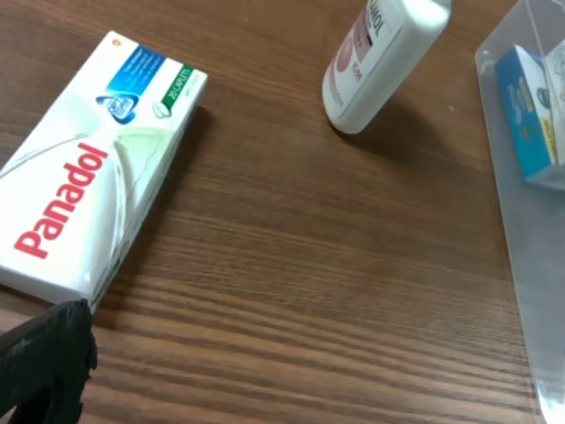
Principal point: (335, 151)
Q: Quick one: the small white bottle relative to the gripper fingertips, in metres, axes x forward, y left, z up?
A: (0.138, -0.033, 0.095)
